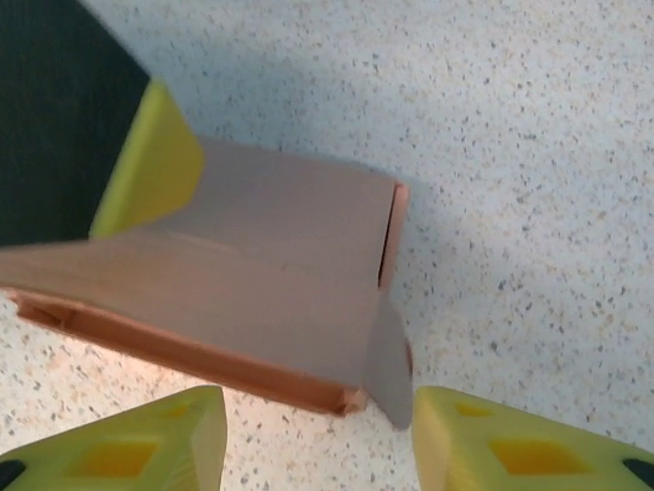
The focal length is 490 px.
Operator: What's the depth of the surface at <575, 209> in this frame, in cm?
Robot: It's about 26.7 cm away.
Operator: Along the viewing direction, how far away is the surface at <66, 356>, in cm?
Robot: Looks like 23.2 cm.
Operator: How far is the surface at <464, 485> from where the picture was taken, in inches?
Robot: Estimated at 2.6 in.
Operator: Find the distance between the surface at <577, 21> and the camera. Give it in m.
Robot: About 0.324 m.
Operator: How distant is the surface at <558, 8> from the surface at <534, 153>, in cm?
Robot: ~12.6 cm
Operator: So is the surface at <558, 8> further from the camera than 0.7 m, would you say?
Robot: No
